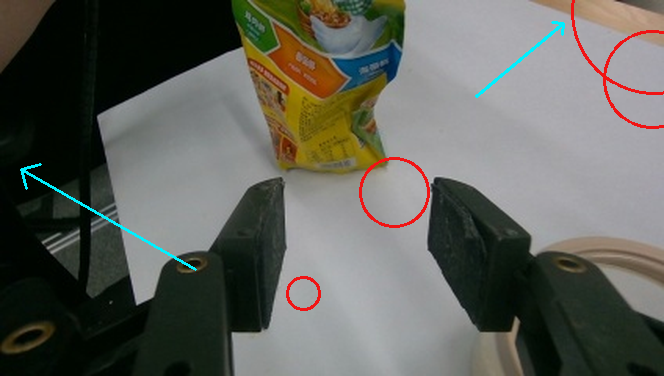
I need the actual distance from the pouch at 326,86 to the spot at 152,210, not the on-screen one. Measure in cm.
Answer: 21.0
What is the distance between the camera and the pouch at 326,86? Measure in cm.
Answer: 20.2
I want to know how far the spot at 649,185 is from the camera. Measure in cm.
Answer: 23.6
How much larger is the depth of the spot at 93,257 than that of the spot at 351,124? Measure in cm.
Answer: 84.5
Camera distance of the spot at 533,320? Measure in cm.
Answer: 6.6
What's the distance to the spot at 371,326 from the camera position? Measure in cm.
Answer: 21.7
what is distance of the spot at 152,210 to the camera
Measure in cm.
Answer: 31.0
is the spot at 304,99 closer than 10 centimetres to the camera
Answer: Nope.
